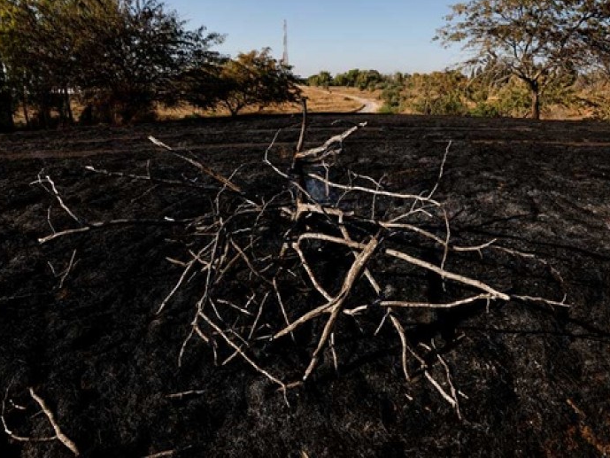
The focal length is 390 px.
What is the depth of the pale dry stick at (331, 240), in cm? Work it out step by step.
Opposite edges: (299, 235), (365, 245)
Actual size ≈ 32.4 cm
Apparent size = √((365 − 299)² + (245 − 235)²) = 67 px
Depth = focal length × actual size / apparent size = 390 × 32.4 / 67 = 188.6 cm
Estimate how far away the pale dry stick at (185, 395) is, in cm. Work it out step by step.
Opposite edges: (167, 397), (204, 390)
Actual size ≈ 20.7 cm
Apparent size = √((204 − 167)² + (397 − 390)²) = 38 px
Depth = focal length × actual size / apparent size = 390 × 20.7 / 38 = 212.4 cm
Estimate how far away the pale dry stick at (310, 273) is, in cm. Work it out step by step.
Opposite edges: (292, 242), (328, 301)
Actual size ≈ 38.2 cm
Apparent size = √((328 − 292)² + (301 − 242)²) = 69 px
Depth = focal length × actual size / apparent size = 390 × 38.2 / 69 = 215.9 cm
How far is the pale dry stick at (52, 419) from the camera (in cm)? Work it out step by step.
Opposite edges: (28, 388), (77, 456)
Actual size ≈ 37.9 cm
Apparent size = √((77 − 28)² + (456 − 388)²) = 84 px
Depth = focal length × actual size / apparent size = 390 × 37.9 / 84 = 176.0 cm
